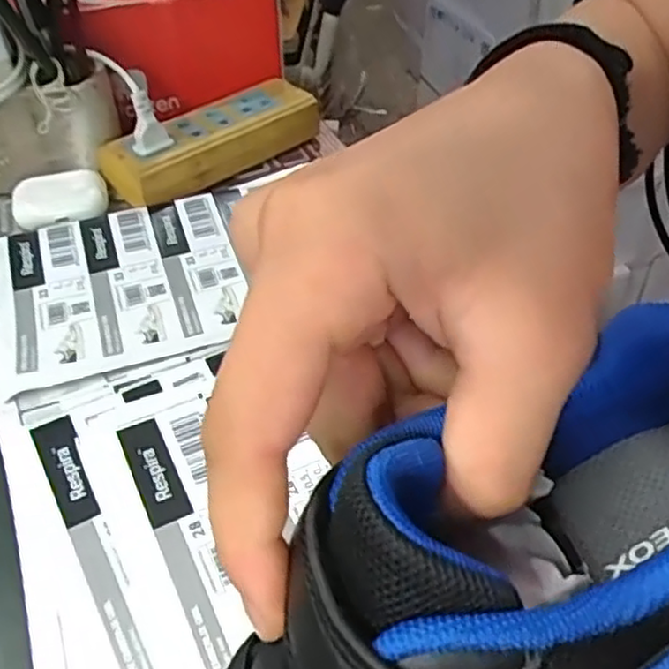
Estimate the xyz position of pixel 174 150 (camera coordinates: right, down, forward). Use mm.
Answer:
(-106, -122, 467)

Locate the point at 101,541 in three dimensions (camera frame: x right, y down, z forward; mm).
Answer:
(-96, 86, 292)

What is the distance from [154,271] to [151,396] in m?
0.111

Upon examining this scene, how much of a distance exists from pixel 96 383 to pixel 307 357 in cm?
25.3

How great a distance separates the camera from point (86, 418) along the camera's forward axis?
328 mm

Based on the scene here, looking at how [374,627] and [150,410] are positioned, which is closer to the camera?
[374,627]

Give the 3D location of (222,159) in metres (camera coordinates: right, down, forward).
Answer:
(-0.077, -0.120, 0.485)

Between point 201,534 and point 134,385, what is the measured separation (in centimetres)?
8.7

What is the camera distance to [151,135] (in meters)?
0.460

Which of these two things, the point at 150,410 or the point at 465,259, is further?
the point at 150,410

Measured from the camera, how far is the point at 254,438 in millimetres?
127

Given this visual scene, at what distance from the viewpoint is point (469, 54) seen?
97.8cm

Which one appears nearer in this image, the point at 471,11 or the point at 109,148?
the point at 109,148

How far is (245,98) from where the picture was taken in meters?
0.510

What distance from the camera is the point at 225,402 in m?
0.127

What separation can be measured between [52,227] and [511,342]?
0.379 m

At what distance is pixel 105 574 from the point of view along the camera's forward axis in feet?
0.928

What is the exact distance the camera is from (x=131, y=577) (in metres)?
0.281

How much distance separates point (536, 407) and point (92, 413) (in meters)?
0.246

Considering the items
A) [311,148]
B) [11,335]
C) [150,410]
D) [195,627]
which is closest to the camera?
[195,627]

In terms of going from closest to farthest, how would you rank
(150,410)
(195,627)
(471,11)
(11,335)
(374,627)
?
(374,627)
(195,627)
(150,410)
(11,335)
(471,11)

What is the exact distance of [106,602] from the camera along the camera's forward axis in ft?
0.903

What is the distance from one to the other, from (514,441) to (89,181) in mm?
405
